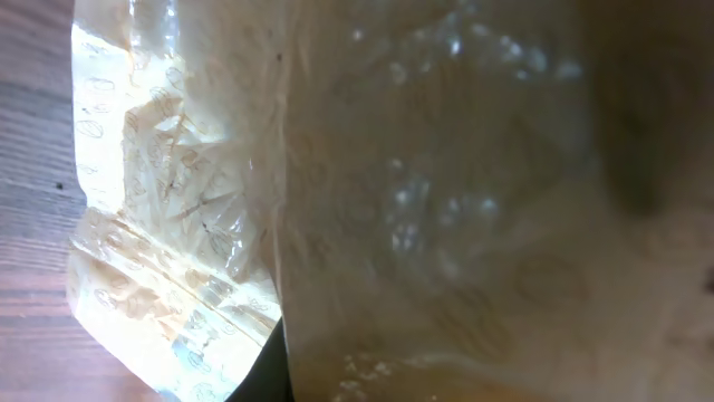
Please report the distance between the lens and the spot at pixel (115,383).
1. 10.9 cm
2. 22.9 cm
2
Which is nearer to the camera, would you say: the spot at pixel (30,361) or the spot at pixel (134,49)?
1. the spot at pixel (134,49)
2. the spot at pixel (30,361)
1
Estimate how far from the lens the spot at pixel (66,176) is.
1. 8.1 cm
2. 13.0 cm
2
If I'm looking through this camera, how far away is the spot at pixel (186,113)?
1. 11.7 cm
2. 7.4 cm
1
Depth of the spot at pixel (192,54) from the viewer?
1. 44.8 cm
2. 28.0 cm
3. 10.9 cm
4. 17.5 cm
3
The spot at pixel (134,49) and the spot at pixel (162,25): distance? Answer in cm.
1.2 cm
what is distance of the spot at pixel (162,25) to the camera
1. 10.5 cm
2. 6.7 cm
1
